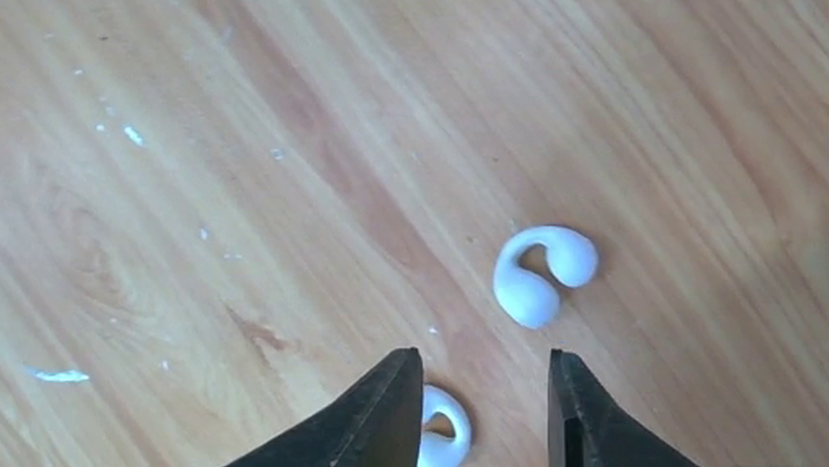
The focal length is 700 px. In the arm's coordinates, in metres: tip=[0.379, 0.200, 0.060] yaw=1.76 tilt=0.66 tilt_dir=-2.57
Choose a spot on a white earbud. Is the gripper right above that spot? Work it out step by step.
White earbud: at (527, 296)
Spot straight below the gripper: (522, 315)
Error right in the image: about 0.001 m
Error up in the image: about 0.005 m
Image right, in the arm's axes = (cos(yaw), sin(yaw)) = (cos(1.76), sin(1.76)) = (-0.188, 0.982)
Image up, in the arm's axes = (-sin(yaw), cos(yaw)) = (-0.982, -0.188)
Move = error right * image right + error up * image up = 0.001 * (-0.188, 0.982) + 0.005 * (-0.982, -0.188) = (-0.005, 0.000) m
Target = tip + move = (0.379, 0.200) + (-0.005, 0.000) = (0.374, 0.200) m
Distance to move = sqrt((-0.005)^2 + 0.000^2) = 0.005 m
Lined up (within 0.02 m)? 0.005 < 0.02, so yes
